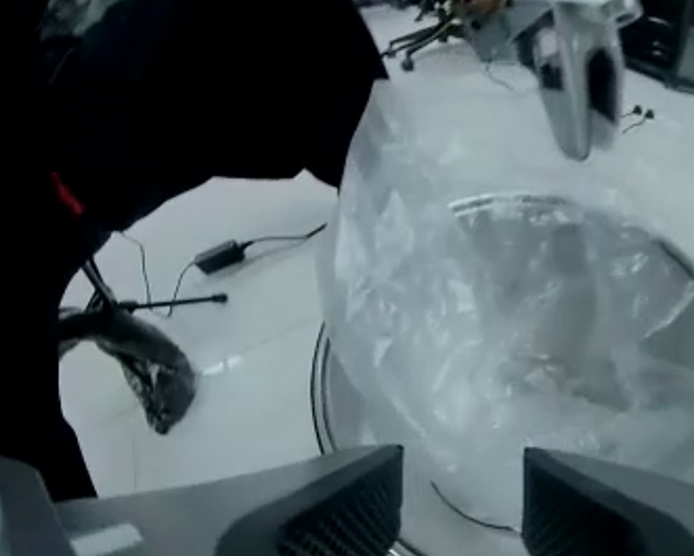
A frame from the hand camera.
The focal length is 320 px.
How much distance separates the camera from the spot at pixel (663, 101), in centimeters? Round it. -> 71 centimeters from the camera.
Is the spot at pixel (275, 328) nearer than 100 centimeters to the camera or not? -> yep
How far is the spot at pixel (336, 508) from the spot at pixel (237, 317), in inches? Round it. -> Somewhere around 26 inches.
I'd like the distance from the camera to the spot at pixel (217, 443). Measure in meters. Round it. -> Somewhere near 0.52 meters.
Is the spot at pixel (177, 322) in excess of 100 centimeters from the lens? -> nope
